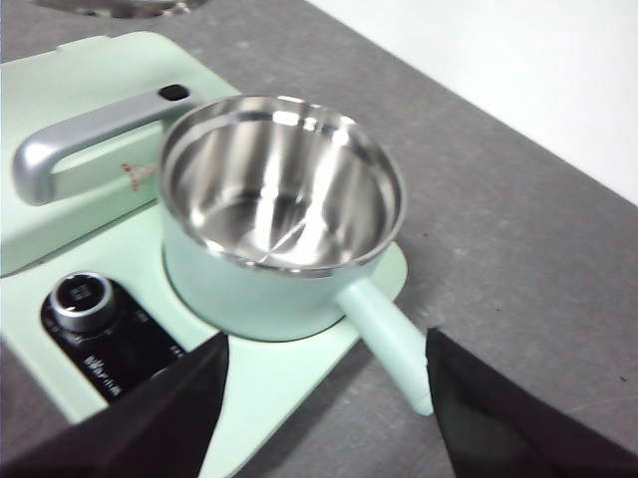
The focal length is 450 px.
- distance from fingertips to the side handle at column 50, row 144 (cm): 24.3
